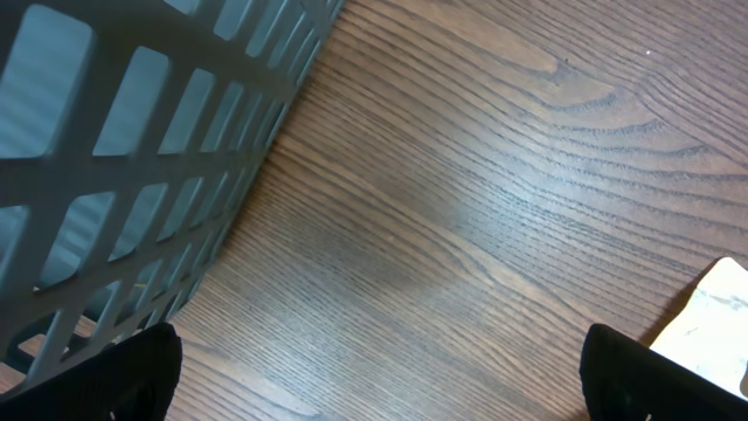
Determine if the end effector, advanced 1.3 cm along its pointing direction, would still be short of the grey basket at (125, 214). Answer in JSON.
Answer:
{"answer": true}
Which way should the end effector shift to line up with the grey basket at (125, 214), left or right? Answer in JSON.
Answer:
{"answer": "left"}
